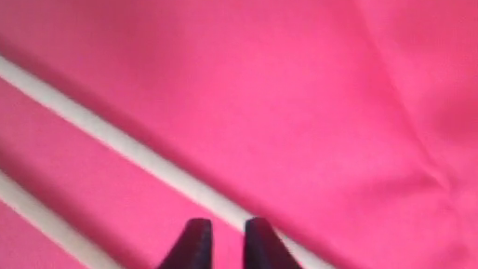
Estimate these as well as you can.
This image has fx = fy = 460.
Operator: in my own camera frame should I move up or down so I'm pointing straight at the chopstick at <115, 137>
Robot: up
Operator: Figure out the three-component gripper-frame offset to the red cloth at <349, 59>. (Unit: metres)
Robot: right: 0.048, up: 0.034, forward: 0.078
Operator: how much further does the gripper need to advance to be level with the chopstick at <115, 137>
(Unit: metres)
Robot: 0.051
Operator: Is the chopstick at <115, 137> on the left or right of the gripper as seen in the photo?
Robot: left
